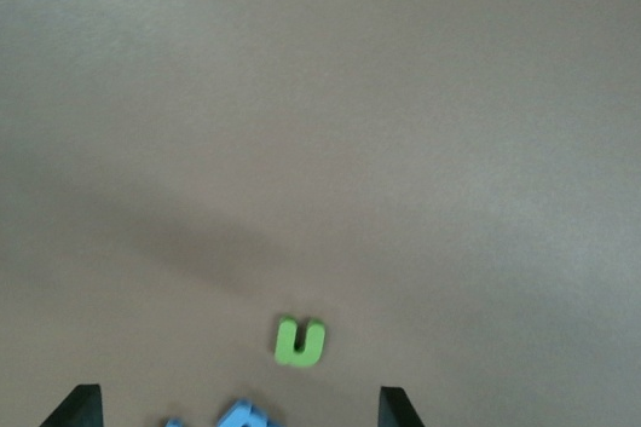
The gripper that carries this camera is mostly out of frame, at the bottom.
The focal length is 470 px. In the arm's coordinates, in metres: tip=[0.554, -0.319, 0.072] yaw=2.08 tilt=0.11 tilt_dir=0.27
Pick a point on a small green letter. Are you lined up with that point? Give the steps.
Small green letter: pixel (305, 357)
Spot straight below the gripper: (254, 324)
Offset right in the image: about 0.026 m
Offset up in the image: about -0.015 m
Image right, in the arm's axes = (cos(yaw), sin(yaw)) = (cos(2.08), sin(2.08)) = (-0.487, 0.873)
Image up, in the arm's axes = (-sin(yaw), cos(yaw)) = (-0.873, -0.487)
Move = offset right * image right + offset up * image up = 0.026 * (-0.487, 0.873) + (-0.015) * (-0.873, -0.487) = (0.000, 0.030) m
New position = tip + move = (0.554, -0.319) + (0.000, 0.030) = (0.554, -0.289) m
Length of the move = sqrt(0.000^2 + 0.030^2) = 0.030 m
Lined up (within 0.02 m)? 0.030 >= 0.02, so no
